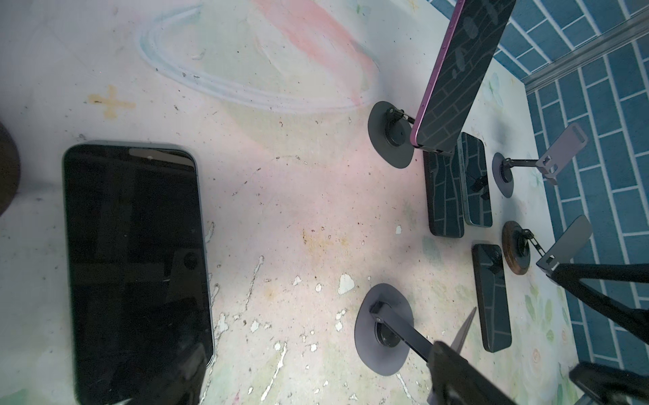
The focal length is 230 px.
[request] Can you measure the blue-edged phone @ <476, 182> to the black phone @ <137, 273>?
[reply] 0.457 meters
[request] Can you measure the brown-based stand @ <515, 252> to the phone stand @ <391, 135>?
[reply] 0.325 meters
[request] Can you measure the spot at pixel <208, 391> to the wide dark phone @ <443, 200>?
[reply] 0.339 meters
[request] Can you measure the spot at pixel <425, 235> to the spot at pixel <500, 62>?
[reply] 0.594 meters
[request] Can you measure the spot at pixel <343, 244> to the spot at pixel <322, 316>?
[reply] 0.068 meters
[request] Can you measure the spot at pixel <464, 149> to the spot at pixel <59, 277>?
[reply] 0.487 meters
